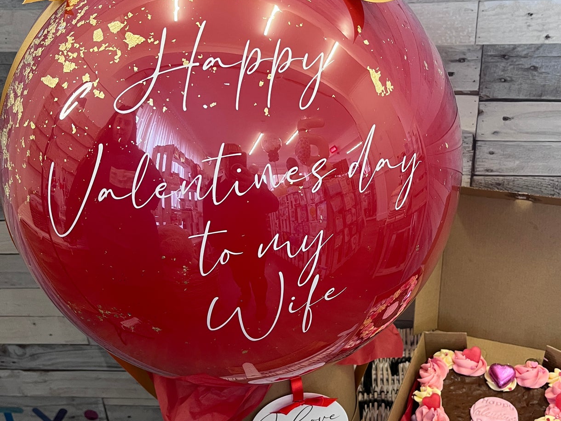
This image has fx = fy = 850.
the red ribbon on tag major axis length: 2 inches.
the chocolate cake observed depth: 37 inches.
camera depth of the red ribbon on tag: 34 inches.
